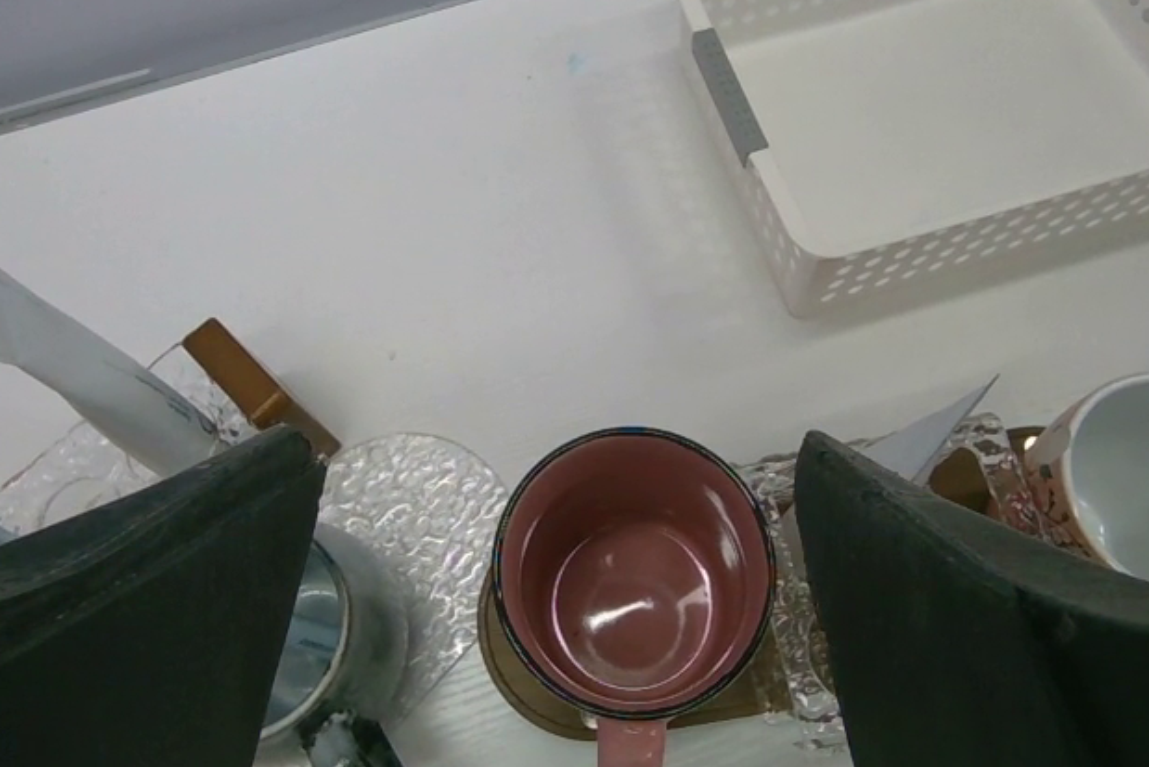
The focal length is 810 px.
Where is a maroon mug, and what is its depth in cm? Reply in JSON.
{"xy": [633, 567], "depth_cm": 34.0}
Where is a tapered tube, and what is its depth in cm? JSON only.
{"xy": [86, 372], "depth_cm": 27.6}
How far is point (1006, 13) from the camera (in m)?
0.506
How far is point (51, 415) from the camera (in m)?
0.436
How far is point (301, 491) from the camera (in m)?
0.140
